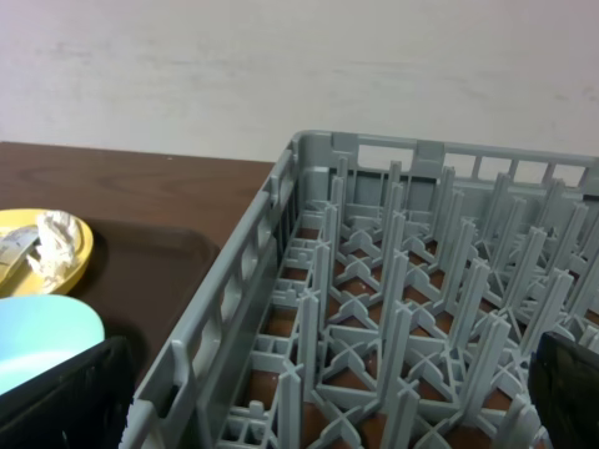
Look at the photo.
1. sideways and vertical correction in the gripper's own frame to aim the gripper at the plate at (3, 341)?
8.4 inches to the left and 4.3 inches down
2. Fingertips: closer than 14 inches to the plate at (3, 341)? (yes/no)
Yes
